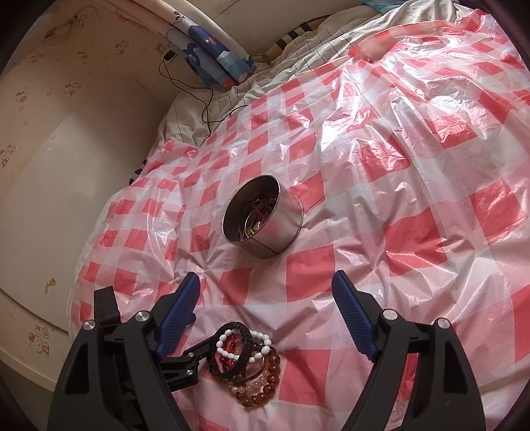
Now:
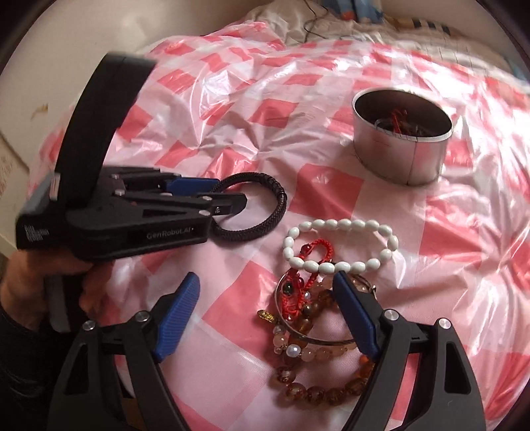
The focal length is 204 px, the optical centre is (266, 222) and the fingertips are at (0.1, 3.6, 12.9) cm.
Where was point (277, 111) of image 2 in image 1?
[201, 237]
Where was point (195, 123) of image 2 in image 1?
[164, 264]
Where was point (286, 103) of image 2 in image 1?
[204, 226]
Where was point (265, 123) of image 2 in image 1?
[199, 249]
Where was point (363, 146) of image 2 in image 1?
[244, 245]
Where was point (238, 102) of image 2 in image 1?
[179, 238]
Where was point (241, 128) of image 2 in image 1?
[189, 258]
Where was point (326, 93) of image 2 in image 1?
[222, 203]
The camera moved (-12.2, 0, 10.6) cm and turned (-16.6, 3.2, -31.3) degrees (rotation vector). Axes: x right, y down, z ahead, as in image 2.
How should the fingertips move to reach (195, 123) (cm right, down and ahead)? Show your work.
In image 1: (164, 264)
Lens distortion: too large to triangulate
Depth by eye ≈ 27.8 cm
Right of the camera ≈ -11.0 cm
Down from the camera ≈ -15.4 cm
From the fingertips = (right, down, depth) - fingertips = (-11.0, -15.4, 27.8) - (0.1, 3.6, 12.9) = (-11.1, -19.0, 14.9) cm
Between the fingers? no
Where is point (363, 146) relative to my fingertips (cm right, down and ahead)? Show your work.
In image 1: (244, 245)
Lens distortion: too large to triangulate
Depth by eye ≈ 15.3 cm
Right of the camera ≈ 8.4 cm
Down from the camera ≈ -6.6 cm
From the fingertips = (right, down, depth) - fingertips = (8.4, -6.6, 15.3) - (0.1, 3.6, 12.9) = (8.3, -10.2, 2.4) cm
Between the fingers? no
